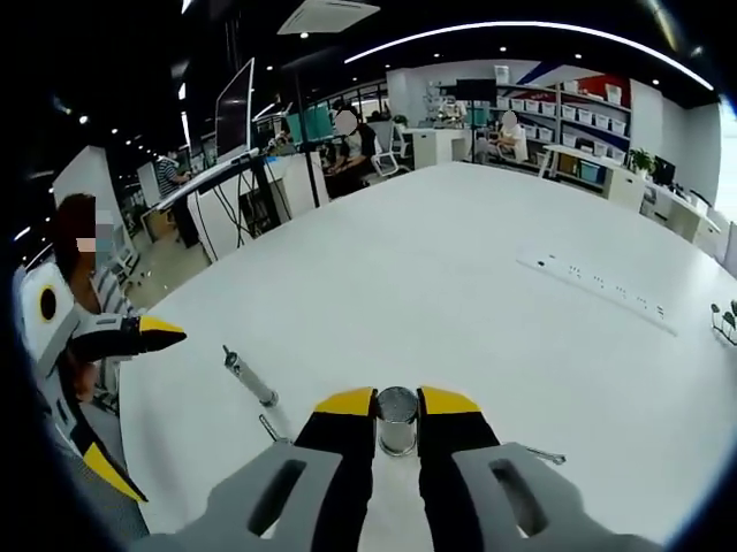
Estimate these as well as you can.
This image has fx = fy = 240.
At what distance from the camera does point (x=477, y=344) appear?
1: 7cm
2: 12cm
3: 21cm
4: 4cm

3

Between point (x=264, y=219) and point (x=223, y=436), what's closest to the camera?
1: point (x=223, y=436)
2: point (x=264, y=219)

1

How far is point (x=403, y=452) from where the picture was taken?
1: 7cm
2: 13cm

2

How far does point (x=523, y=430) lie from the point of view of this shot?
1: 27cm
2: 56cm
3: 114cm
4: 13cm

4

